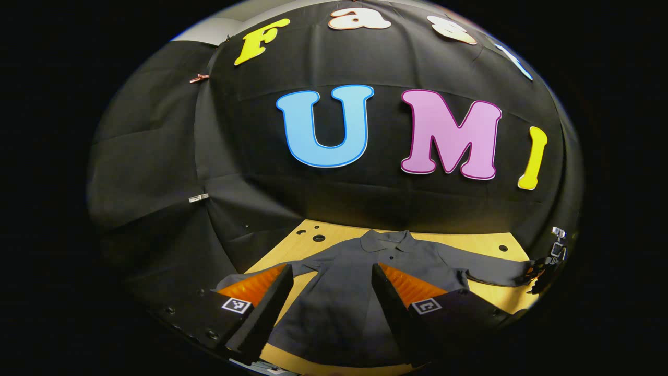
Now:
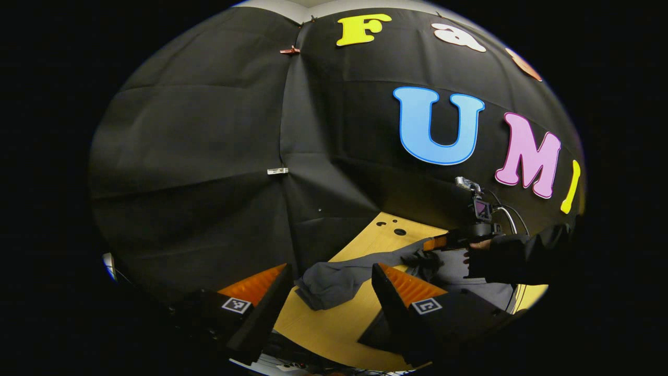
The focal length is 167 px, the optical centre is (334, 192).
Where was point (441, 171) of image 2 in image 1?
[338, 173]
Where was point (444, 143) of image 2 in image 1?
[332, 144]
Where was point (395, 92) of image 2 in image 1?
[278, 102]
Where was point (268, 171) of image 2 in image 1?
[190, 199]
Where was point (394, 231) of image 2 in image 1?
[313, 237]
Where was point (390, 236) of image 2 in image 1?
[307, 244]
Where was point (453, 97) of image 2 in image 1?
[334, 91]
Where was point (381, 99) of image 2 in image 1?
[268, 112]
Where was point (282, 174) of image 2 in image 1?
[203, 199]
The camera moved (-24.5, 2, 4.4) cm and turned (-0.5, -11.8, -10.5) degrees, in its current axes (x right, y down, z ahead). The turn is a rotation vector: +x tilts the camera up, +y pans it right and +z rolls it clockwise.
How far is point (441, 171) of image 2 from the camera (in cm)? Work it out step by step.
Match in image 1: (338, 173)
Lens distortion: too large to triangulate
Depth ≈ 51.3 cm
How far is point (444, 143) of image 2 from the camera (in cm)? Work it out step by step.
Match in image 1: (332, 144)
Lens distortion: too large to triangulate
Depth ≈ 46.1 cm
